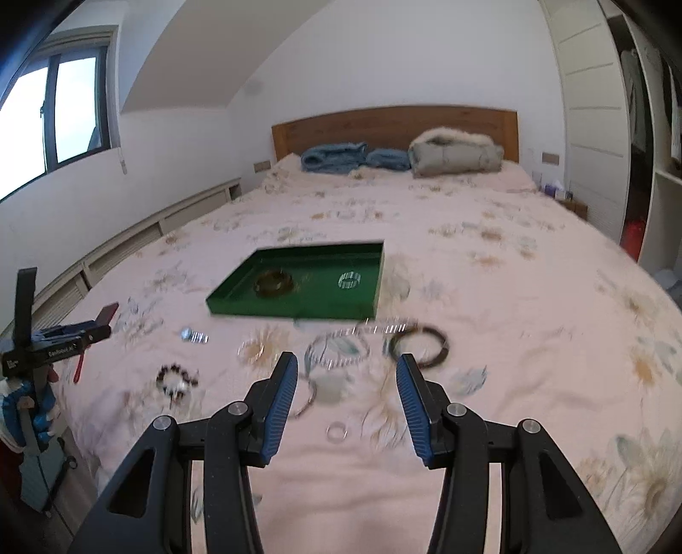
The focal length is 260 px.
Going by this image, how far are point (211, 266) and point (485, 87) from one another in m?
1.999

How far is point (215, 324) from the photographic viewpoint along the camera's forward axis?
0.412 meters

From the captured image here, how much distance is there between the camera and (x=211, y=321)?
0.422 m

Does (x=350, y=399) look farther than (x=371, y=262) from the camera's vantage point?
No

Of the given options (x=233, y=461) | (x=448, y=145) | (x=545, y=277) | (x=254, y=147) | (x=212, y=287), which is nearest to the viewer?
(x=233, y=461)

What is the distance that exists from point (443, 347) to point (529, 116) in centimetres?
202.2

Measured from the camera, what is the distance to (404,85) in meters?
1.404

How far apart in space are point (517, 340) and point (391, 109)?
5.889ft

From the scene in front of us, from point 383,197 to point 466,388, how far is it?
89.5 cm

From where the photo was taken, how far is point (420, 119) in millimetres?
1483

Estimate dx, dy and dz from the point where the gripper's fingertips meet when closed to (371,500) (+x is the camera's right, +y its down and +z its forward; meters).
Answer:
(0.020, 0.141, 0.041)

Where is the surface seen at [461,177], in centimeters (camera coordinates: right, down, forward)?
(60.6, -60.1, 120.6)

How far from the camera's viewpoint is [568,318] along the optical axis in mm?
296

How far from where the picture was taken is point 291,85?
1.567 meters

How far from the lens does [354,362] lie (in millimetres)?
313

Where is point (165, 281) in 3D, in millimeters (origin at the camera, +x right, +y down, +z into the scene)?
(-508, -26, 610)

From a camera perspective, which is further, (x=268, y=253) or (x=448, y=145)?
(x=448, y=145)

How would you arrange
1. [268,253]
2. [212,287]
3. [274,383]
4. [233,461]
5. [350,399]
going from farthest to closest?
[268,253] → [212,287] → [350,399] → [274,383] → [233,461]

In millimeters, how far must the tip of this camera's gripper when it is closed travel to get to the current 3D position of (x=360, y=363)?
187

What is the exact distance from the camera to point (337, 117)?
5.292 feet

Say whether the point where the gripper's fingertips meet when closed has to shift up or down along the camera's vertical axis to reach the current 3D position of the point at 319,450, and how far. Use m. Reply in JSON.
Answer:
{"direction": "down", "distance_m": 0.116}

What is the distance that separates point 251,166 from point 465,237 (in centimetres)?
207.3

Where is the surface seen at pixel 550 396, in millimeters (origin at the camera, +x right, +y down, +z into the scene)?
(227, 117, 210)

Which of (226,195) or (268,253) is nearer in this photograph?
(268,253)

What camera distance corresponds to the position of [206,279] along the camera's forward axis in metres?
0.579

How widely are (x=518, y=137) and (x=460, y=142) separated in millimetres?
682

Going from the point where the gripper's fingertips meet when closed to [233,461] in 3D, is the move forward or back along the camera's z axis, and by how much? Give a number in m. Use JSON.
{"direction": "back", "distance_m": 0.077}
